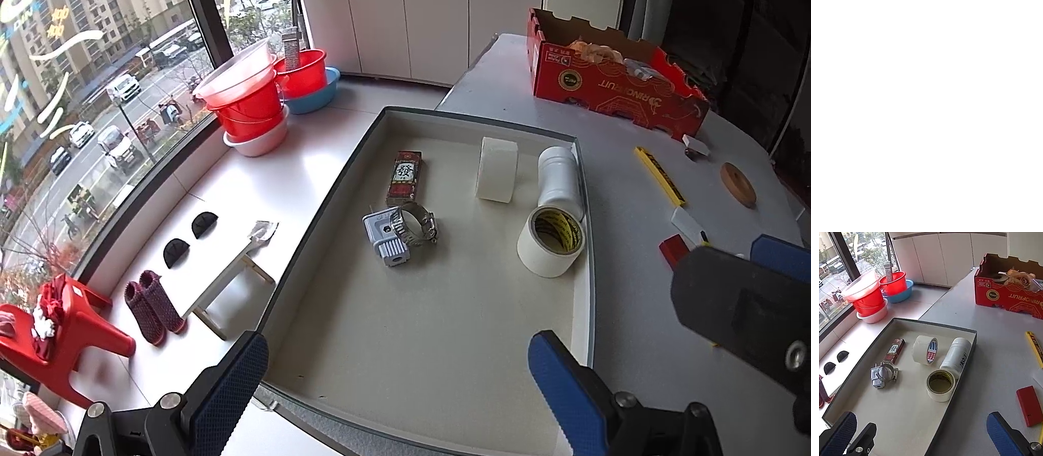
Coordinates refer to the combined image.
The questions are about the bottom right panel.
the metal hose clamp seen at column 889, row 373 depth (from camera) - 12 in
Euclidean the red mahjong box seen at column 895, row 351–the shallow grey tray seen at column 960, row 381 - 6 in
